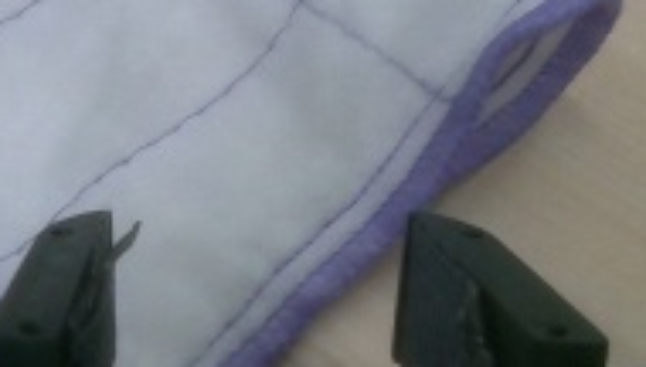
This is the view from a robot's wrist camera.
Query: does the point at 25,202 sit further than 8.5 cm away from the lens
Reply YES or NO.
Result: YES
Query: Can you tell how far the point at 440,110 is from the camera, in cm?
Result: 13.9
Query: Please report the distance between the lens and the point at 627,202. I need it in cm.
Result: 15.6
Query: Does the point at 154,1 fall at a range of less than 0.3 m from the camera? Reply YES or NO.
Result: YES
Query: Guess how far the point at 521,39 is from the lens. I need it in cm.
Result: 13.8
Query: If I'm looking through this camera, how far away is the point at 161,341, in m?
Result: 0.130
